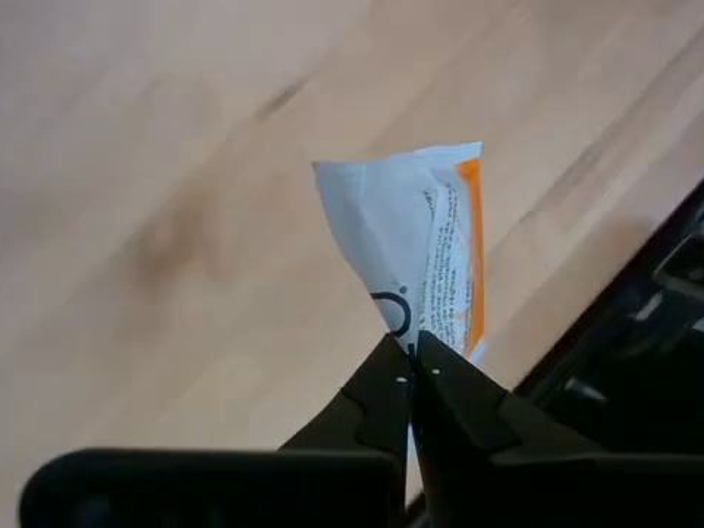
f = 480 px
**Question:** i need the depth for the spot at (x=415, y=103)
In metres, please.
**Answer:** 0.230

**Question:** Determine whether the spot at (x=442, y=213) is located at a distance greater than 0.22 metres from the camera. Reply YES or NO.
**Answer:** NO

**Question:** How much distance separates the camera from the spot at (x=75, y=81)? In metres, please.
**Answer:** 0.175

**Question:** Tell me if the spot at (x=654, y=239) is nearer to the camera than 0.6 metres. Reply YES or NO.
**Answer:** YES

**Question:** Verify: the spot at (x=104, y=116) has smaller depth from the camera than the spot at (x=518, y=338). Reply YES or NO.
**Answer:** YES

**Question:** the depth at the spot at (x=618, y=140)? In metres, please.
**Answer:** 0.287

**Question:** Please estimate how far the spot at (x=518, y=338) lies from the spot at (x=654, y=239). In metres, please.
**Answer:** 0.121

